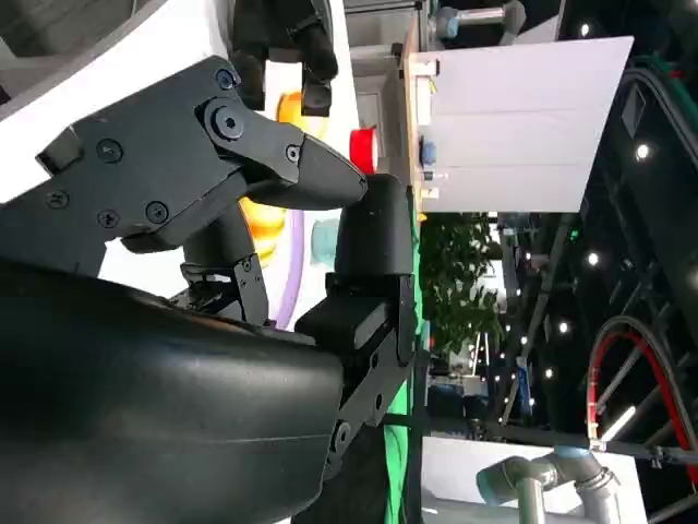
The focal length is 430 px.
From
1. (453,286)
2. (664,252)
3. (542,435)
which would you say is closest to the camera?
(542,435)

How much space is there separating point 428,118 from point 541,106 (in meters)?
0.576

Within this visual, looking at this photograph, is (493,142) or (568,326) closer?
(493,142)

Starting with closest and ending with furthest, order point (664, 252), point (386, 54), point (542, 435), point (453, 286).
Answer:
1. point (542, 435)
2. point (386, 54)
3. point (664, 252)
4. point (453, 286)

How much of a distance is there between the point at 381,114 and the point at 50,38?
5.400ft

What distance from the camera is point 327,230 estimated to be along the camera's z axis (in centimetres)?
63.3

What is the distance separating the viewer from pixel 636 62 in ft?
11.127

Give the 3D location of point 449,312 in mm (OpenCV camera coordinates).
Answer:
(1046, 496, 4472)

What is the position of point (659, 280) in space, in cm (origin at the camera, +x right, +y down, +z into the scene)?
(273.9, 13.0, 374.6)

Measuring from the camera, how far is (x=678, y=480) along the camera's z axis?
3702mm

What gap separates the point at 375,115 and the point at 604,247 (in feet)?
11.003

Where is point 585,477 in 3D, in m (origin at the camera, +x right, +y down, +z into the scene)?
(0.834, 0.753, 1.499)

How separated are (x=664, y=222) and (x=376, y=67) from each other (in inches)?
109.55

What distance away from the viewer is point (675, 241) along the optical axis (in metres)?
3.326

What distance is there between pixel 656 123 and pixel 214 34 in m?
4.246

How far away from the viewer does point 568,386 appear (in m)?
5.038

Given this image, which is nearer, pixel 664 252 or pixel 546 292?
pixel 664 252

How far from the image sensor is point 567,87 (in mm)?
2094

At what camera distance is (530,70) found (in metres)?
2.060

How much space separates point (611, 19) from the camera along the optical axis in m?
3.586

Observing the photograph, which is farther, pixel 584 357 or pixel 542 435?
pixel 584 357

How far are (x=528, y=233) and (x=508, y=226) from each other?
0.227 metres

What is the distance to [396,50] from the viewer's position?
7.005 feet
